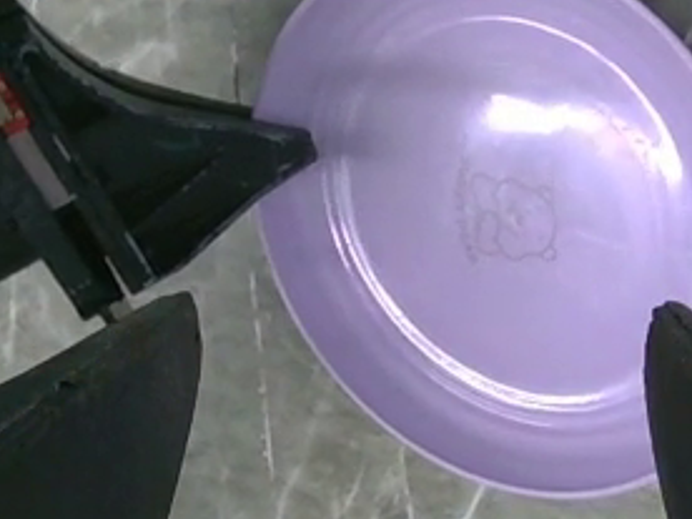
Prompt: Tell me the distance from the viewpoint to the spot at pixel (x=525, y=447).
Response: Somewhere near 362mm.

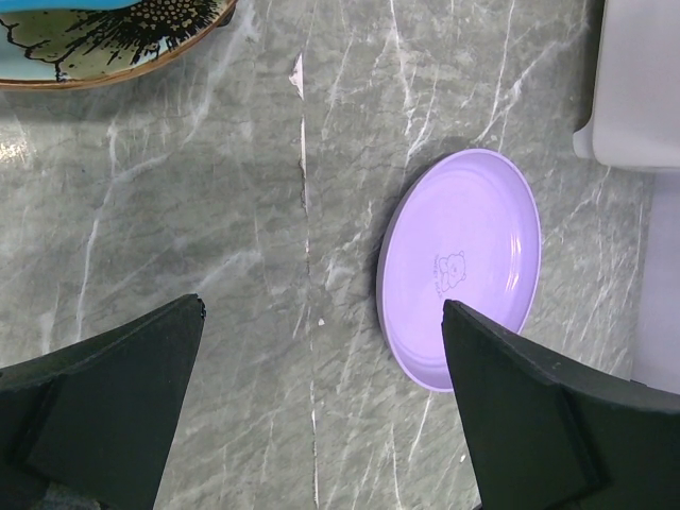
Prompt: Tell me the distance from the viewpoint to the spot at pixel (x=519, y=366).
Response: Somewhere near 86mm.

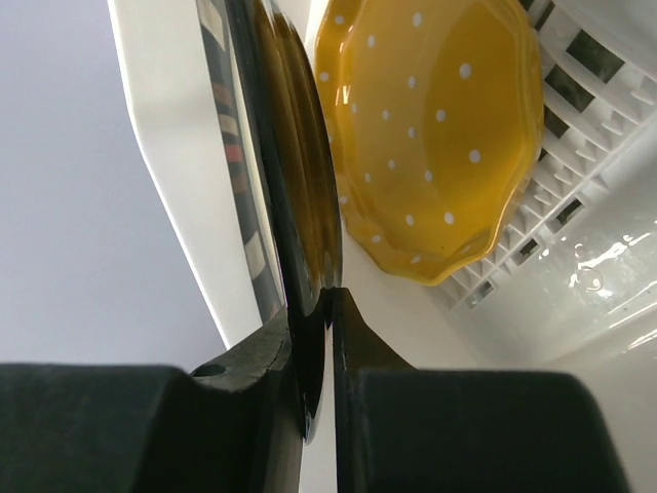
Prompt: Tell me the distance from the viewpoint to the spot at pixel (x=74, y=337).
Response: Somewhere near 627mm.

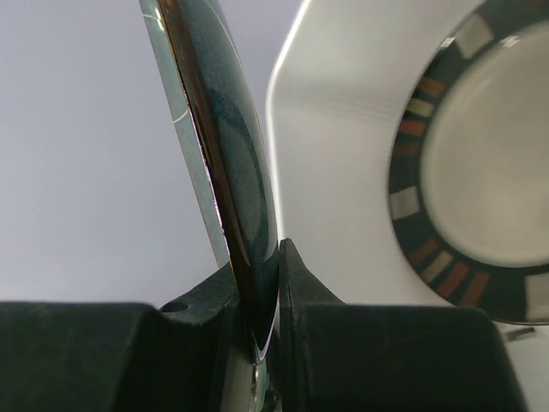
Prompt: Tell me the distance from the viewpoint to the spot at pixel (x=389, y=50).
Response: Somewhere near 313mm.

